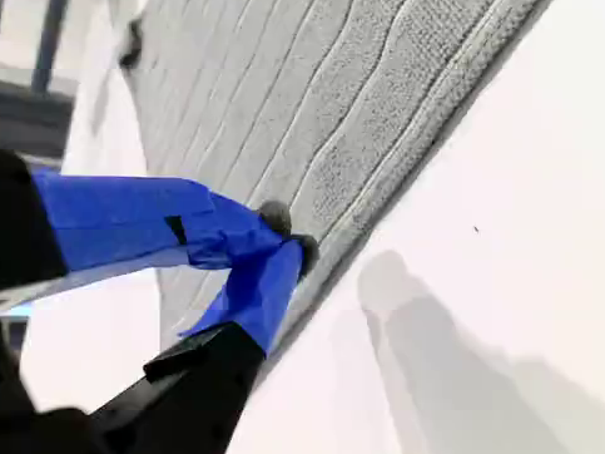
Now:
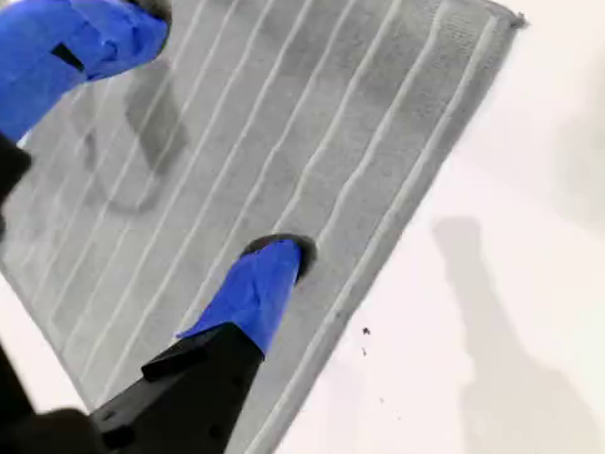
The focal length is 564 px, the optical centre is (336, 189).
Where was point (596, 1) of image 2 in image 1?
out of view
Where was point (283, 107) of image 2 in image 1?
out of view
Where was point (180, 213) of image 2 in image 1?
[223, 7]
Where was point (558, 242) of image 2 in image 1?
out of view
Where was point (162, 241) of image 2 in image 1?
[209, 48]
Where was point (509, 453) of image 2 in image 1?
out of view
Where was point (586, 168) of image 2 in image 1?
out of view
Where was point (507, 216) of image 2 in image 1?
out of view
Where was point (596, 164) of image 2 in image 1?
out of view
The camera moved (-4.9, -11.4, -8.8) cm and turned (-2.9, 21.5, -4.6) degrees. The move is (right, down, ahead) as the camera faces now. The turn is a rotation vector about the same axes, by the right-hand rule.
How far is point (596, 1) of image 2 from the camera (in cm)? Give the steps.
Same point in image 1: out of view, so can't triangulate
Depth ≈ 20.3 cm
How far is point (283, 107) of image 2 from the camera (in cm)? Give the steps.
Same point in image 1: out of view, so can't triangulate
Depth ≈ 27.6 cm
